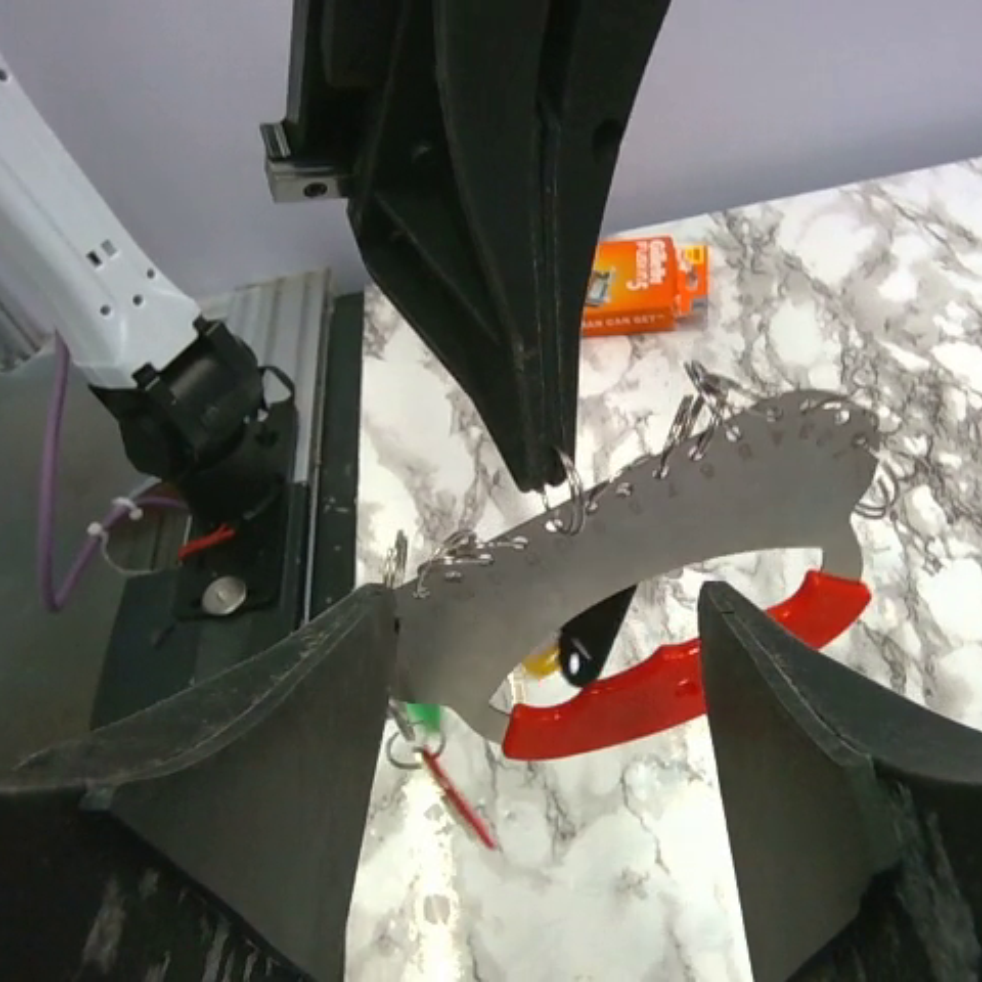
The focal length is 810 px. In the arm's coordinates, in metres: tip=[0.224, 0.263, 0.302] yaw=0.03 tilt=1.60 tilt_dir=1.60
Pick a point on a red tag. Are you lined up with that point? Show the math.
Red tag: pixel (453, 794)
Going straight down, the gripper lands at: (632, 961)
Offset right in the image ≈ -0.089 m
Offset up in the image ≈ 0.078 m
Image right, in the arm's axes = (cos(yaw), sin(yaw)) = (cos(0.03), sin(0.03)) = (1.000, 0.030)
Image up, in the arm's axes = (-sin(yaw), cos(yaw)) = (-0.030, 1.000)
Move = offset right * image right + offset up * image up = -0.089 * (1.000, 0.030) + 0.078 * (-0.030, 1.000) = (-0.091, 0.075) m
Target = tip + move = (0.224, 0.263) + (-0.091, 0.075) = (0.133, 0.338) m
Distance to move = sqrt((-0.091)^2 + 0.075^2) = 0.118 m
Lined up (within 0.02 m)? 0.118 >= 0.02, so no
